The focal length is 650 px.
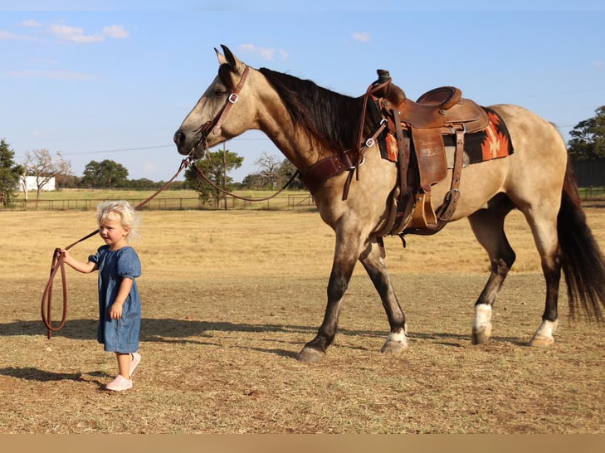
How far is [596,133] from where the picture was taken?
64.3 metres

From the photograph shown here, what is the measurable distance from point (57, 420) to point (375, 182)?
3.26 metres

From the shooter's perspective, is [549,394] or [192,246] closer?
[549,394]

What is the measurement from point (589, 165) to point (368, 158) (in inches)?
2582

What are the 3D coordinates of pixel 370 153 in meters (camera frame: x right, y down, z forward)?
(0.62, -0.67, 5.87)

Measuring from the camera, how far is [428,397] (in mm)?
4547

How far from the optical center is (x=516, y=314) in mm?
8599

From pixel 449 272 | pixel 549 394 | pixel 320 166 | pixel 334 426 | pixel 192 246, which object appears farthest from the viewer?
pixel 192 246

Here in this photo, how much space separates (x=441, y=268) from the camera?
67.0 feet

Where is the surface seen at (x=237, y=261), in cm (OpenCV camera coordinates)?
(-239, 130, 2384)

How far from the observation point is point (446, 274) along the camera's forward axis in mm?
17448

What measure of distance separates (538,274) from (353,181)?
10.2 m

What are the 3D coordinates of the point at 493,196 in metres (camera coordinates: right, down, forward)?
(1.97, -0.31, 6.66)

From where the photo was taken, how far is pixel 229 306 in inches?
393

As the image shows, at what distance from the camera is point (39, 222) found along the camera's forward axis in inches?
1691

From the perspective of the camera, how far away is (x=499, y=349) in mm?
6255

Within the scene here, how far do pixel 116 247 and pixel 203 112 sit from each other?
59.3 inches

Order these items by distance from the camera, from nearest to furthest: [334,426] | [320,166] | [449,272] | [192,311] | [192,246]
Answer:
[334,426], [320,166], [192,311], [449,272], [192,246]

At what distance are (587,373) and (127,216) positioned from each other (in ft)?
12.7

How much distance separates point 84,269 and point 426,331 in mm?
4065

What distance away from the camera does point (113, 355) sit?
6.09 m

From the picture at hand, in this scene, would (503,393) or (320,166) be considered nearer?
(503,393)

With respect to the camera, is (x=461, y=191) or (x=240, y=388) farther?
(x=461, y=191)
